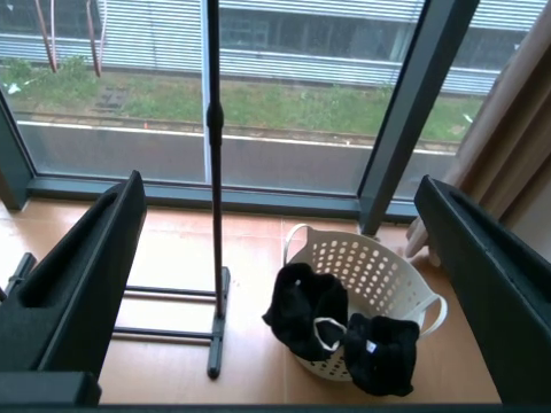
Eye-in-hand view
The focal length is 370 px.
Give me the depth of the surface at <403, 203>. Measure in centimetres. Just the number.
161.7
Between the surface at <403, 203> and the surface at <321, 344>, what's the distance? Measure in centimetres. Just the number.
87.6
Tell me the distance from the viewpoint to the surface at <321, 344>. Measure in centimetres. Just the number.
94.2
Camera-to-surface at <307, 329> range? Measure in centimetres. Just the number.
93.3
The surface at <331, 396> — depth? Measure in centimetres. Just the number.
113.6
